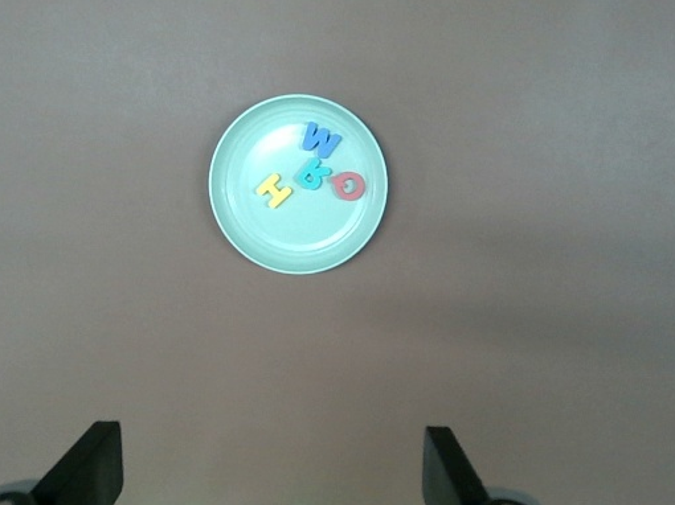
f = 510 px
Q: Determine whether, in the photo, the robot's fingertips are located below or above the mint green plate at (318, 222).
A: Below.
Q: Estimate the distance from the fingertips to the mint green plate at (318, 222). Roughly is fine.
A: Approximately 18 in.
